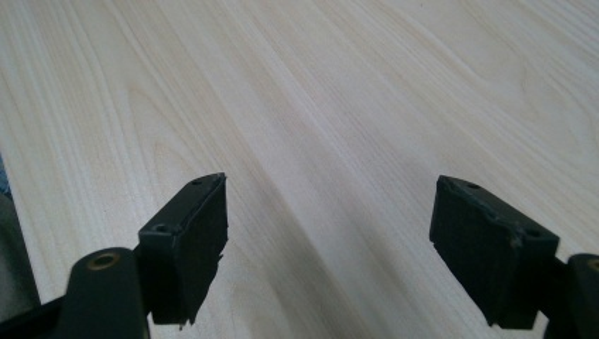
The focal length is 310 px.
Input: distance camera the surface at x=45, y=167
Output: 150 mm from the camera.
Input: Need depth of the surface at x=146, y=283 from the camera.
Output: Somewhere near 66 mm.
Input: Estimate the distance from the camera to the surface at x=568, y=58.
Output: Roughly 165 mm from the viewpoint.
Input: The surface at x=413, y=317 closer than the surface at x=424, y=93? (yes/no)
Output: Yes
